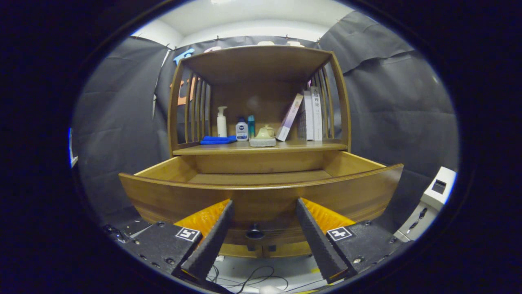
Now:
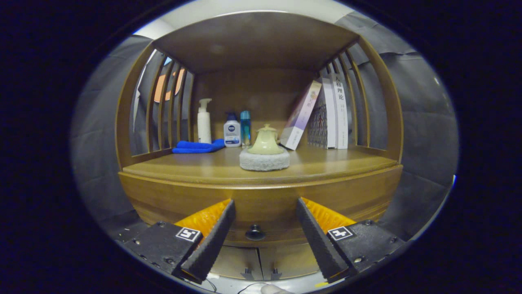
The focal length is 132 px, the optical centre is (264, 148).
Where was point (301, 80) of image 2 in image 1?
[291, 91]
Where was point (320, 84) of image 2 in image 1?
[302, 96]
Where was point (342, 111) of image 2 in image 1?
[317, 114]
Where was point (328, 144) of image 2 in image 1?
[307, 137]
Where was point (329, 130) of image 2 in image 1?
[308, 127]
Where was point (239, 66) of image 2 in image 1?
[246, 81]
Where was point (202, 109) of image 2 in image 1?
[220, 114]
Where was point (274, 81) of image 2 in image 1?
[271, 93]
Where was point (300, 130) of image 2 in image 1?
[287, 128]
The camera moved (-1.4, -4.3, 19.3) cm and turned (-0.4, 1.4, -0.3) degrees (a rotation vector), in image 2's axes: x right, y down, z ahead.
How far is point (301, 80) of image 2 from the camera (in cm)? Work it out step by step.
In image 1: (291, 91)
Lens distortion: too large to triangulate
Depth ≈ 46.3 cm
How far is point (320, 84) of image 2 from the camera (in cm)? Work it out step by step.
In image 1: (302, 96)
Lens distortion: too large to triangulate
Depth ≈ 32.0 cm
